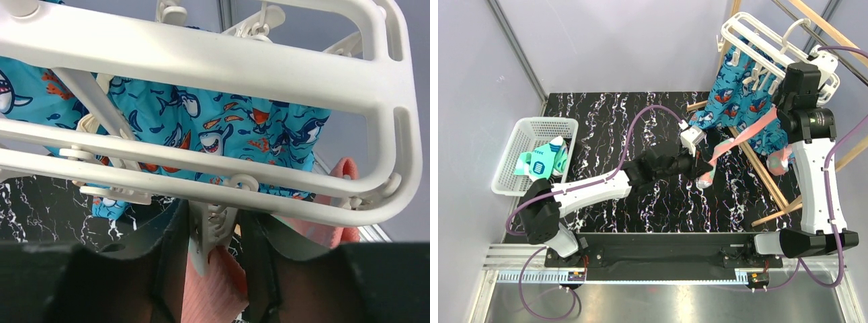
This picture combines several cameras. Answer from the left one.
<question>sideways move needed to align with the white clip at 210,232?</question>
<answer>Left 0.002m</answer>
